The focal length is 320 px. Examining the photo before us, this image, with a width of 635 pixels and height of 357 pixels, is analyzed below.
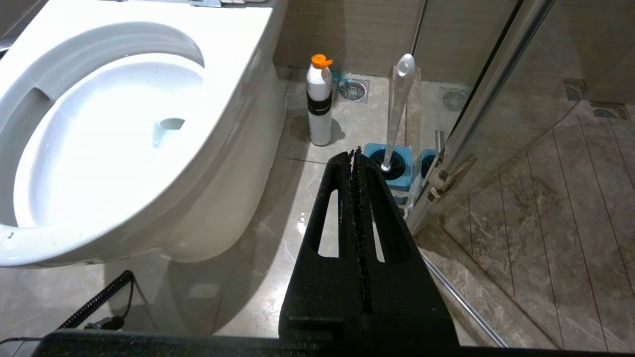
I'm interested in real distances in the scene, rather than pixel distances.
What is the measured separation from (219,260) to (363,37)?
0.72 m

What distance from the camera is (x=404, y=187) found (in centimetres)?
63.0

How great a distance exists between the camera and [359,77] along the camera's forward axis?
1.03 m

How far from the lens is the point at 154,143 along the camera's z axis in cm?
64.8

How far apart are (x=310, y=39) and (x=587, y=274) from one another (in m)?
0.92

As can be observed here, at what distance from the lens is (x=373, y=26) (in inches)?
34.85

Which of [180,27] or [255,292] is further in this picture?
[255,292]

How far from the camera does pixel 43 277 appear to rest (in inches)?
29.62

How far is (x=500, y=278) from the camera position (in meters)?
0.68

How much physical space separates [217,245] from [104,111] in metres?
0.35

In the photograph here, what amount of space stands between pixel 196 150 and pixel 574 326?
77.8 cm

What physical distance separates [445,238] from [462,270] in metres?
0.08

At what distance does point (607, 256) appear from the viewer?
0.70 meters

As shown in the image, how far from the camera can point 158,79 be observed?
0.61m

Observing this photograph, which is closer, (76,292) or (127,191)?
(127,191)

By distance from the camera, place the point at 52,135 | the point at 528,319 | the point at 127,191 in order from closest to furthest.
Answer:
the point at 127,191
the point at 52,135
the point at 528,319

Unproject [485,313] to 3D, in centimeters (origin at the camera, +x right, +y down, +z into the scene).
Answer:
(33.2, 26.1, 62.0)

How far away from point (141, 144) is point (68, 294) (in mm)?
413

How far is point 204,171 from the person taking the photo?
0.44 m

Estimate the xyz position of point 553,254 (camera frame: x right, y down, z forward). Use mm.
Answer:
(529, 165, 702)

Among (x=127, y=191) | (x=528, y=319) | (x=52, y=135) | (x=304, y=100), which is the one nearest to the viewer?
(x=127, y=191)

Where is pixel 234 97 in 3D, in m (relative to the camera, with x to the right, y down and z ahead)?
(-0.119, -0.118, 0.458)
